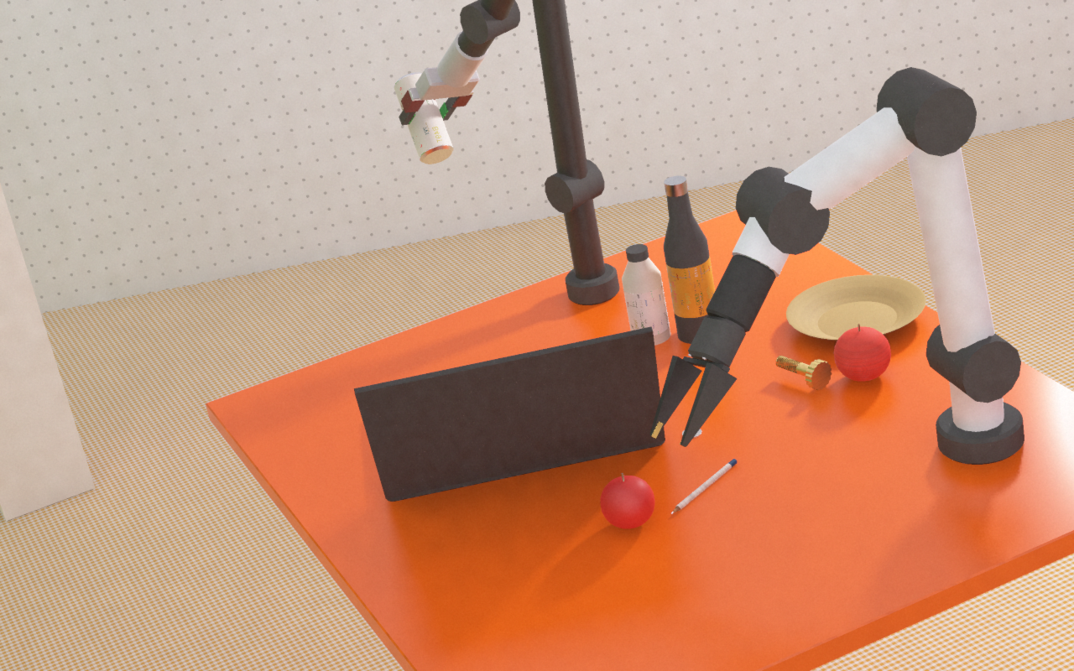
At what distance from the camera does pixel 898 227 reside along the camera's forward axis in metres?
5.079

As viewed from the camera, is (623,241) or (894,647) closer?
(894,647)

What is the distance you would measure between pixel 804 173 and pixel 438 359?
31.00 inches

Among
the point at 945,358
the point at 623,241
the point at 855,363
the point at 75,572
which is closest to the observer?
the point at 945,358

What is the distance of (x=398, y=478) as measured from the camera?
2690 millimetres

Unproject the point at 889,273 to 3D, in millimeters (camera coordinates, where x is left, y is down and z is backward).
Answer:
(-793, -140, -4880)

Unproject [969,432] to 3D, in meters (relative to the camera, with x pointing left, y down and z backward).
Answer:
(-0.511, 0.114, -2.564)

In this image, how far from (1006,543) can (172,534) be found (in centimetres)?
236.5

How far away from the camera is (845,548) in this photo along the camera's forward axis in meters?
2.455

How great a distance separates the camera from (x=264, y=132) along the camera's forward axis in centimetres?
533.5

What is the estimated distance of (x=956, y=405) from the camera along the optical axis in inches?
100.91

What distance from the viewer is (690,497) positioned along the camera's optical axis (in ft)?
8.526

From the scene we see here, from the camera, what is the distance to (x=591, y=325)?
3062 mm

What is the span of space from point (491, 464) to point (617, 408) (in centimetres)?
17.5

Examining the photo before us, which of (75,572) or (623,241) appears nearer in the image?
(75,572)

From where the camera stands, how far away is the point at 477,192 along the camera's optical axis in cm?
544.4

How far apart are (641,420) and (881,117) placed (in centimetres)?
51.6
